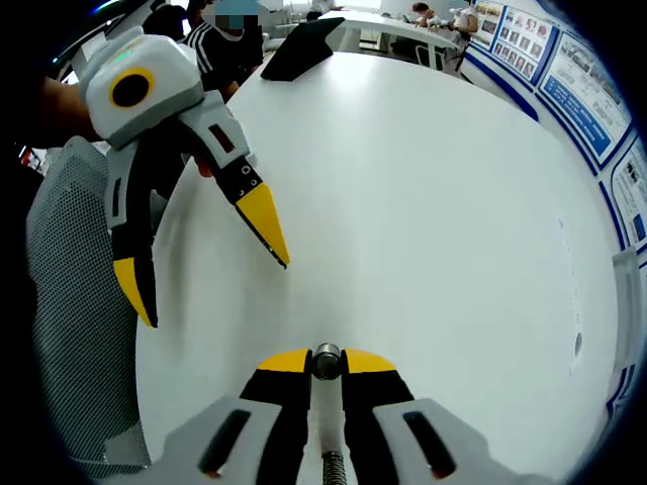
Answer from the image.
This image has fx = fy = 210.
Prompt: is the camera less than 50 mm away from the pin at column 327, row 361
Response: Nope.

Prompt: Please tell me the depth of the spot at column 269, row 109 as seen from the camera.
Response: About 255 mm.

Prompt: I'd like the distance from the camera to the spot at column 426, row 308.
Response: About 157 mm.

